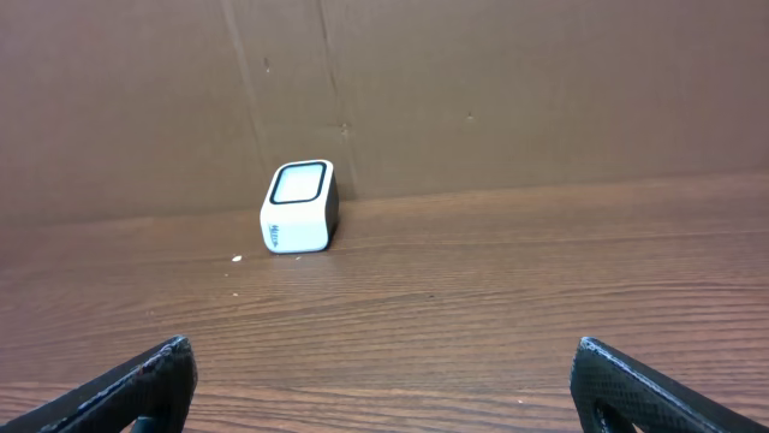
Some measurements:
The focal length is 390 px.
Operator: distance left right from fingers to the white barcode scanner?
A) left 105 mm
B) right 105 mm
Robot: A
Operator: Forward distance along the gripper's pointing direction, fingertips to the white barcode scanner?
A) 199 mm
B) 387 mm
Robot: B
